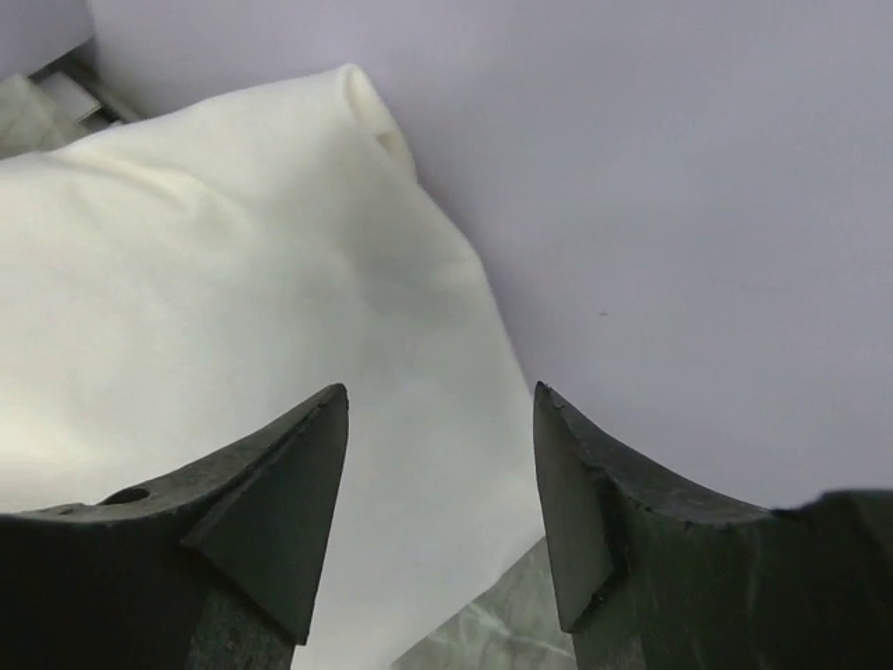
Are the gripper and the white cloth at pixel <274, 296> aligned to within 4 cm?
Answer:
no
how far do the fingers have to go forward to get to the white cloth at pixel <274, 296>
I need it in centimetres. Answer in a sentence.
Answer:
That'd be 6.3 cm.
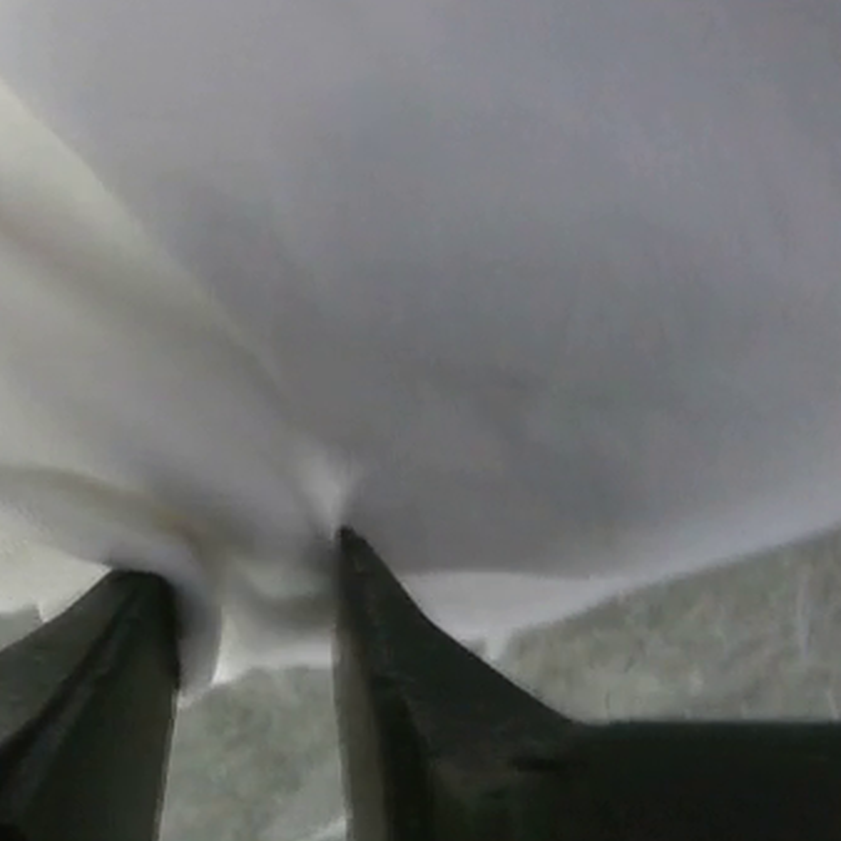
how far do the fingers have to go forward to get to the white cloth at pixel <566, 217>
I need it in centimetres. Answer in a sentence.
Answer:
That'd be 2.4 cm.
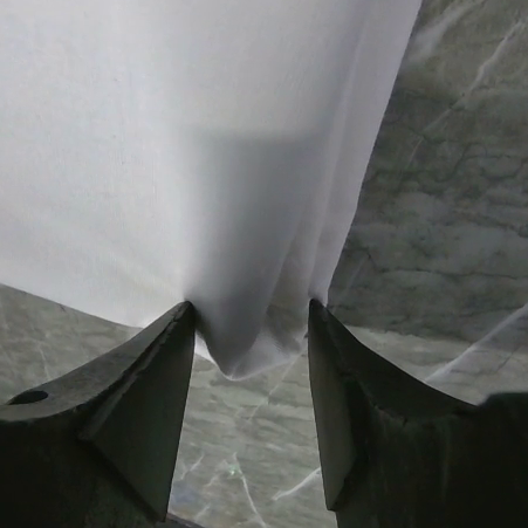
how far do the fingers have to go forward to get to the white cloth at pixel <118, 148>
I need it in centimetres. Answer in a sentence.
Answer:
That'd be 2.8 cm.
